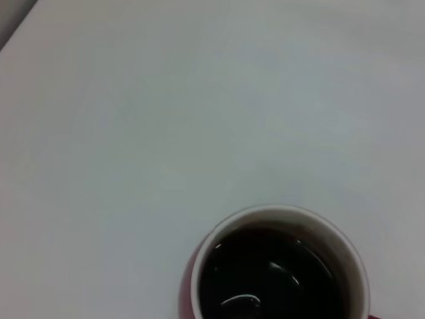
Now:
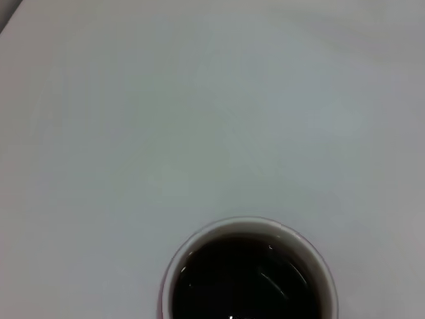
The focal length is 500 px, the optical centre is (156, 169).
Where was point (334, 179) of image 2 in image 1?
[359, 175]
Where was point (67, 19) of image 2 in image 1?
[92, 5]
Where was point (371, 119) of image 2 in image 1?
[398, 116]
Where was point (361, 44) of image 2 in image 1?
[389, 41]
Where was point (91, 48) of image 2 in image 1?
[115, 35]
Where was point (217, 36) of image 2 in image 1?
[243, 28]
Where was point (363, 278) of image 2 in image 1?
[386, 275]
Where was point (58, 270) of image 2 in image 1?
[76, 255]
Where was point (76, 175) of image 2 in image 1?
[96, 161]
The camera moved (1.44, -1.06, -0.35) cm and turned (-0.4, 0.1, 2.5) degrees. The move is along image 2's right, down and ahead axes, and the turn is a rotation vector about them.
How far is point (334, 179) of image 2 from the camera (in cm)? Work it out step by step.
Same point in image 1: (359, 175)
Lens distortion: small
Corrected for the turn = (359, 175) rotated by (0.4, -0.1, -2.5) degrees = (358, 163)
Parallax in x = 358 - 334 = 24 px
Pixels from centre = 358 - 156 = 202 px
Depth = (focal length * move right - pixels from centre * move ahead) / parallax = (500 * 1.44 - 202 * (-0.35)) / 24 = (720 - (-70.7)) / 24 = 790.7 / 24 = 32.9 cm
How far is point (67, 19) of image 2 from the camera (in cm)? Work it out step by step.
Same point in image 1: (92, 5)
Lens distortion: small
Corrected for the turn = (92, 5) rotated by (0.4, -0.1, -2.5) degrees = (84, 4)
Parallax in x = 84 - 67 = 17 px
Pixels from centre = 84 - 156 = -72 px
Depth = (focal length * move right - pixels from centre * move ahead) / parallax = (500 * 1.44 - (-72) * (-0.35)) / 17 = (720 - 25.2) / 17 = 694.8 / 17 = 40.9 cm
